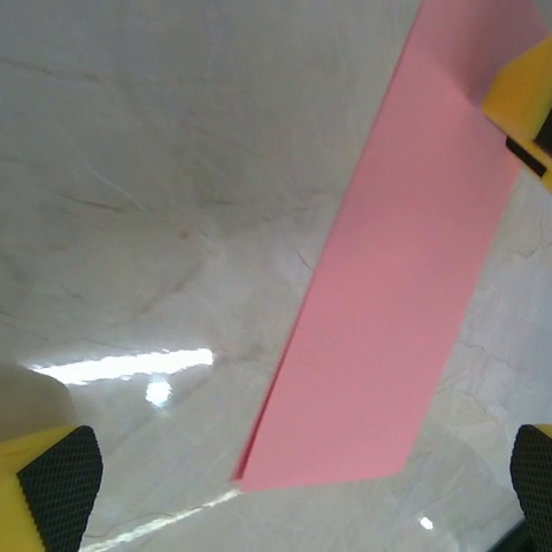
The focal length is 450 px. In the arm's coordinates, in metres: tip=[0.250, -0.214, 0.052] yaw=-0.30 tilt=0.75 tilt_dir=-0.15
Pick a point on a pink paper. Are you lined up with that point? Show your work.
Pink paper: pixel (384, 305)
Where the gripper would land if lowered straight down: (210, 377)
Offset right in the image ≈ 0.070 m
Offset up in the image ≈ 0.000 m
Image right, in the arm's axes = (cos(yaw), sin(yaw)) = (cos(-0.30), sin(-0.30)) = (0.955, -0.296)
Image up, in the arm's axes = (-sin(yaw), cos(yaw)) = (0.296, 0.955)
Move = offset right · image right + offset up · image up = 0.070 · (0.955, -0.296) + 0.000 · (0.296, 0.955) = (0.067, -0.021) m
New position = tip + move = (0.250, -0.214) + (0.067, -0.021) = (0.317, -0.235) m
Distance to move = √(0.067² + (-0.021)²) = 0.070 m
Lined up (within 0.02 m)? 0.070 ≥ 0.02, so no
